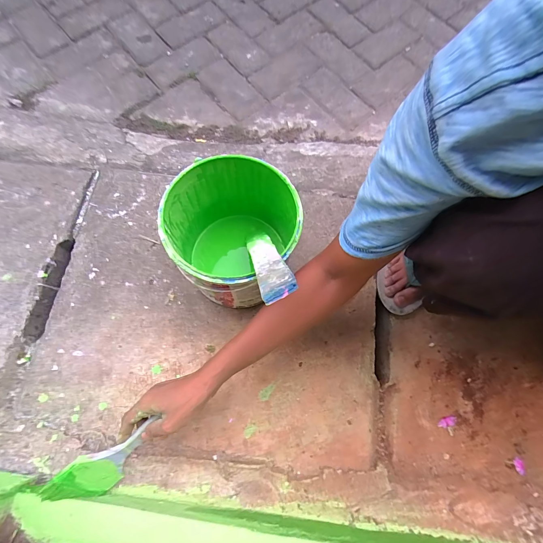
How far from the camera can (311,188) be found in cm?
64.1

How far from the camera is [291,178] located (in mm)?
677

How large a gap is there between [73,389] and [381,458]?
20.31 inches

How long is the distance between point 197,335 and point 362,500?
362 mm

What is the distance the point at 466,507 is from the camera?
45.1 centimetres

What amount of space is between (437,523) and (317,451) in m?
0.197

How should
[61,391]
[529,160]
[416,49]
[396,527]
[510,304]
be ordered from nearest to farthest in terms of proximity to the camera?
[529,160] → [510,304] → [396,527] → [61,391] → [416,49]

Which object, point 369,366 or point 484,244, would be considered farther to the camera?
point 369,366

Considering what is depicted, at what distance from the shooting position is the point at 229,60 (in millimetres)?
894

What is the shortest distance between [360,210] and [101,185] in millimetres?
555

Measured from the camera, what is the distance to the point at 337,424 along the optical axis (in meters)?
0.483

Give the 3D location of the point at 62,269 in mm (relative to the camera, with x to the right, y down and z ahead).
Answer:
(-412, -4, 579)

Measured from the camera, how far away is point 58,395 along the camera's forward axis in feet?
1.579

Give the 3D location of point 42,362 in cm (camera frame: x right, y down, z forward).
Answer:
(-38.5, 15.2, 49.6)

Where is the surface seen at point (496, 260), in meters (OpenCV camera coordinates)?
(0.157, -0.008, 0.206)

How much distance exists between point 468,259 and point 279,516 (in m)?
0.441

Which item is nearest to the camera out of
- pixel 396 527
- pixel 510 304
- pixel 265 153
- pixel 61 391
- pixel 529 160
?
pixel 529 160

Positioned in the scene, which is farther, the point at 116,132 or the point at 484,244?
the point at 116,132

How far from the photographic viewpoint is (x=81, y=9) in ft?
3.049

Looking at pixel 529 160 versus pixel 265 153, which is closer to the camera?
pixel 529 160

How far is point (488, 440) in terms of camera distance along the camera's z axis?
48.8 centimetres

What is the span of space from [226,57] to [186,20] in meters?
0.192

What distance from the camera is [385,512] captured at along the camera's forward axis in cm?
44.1
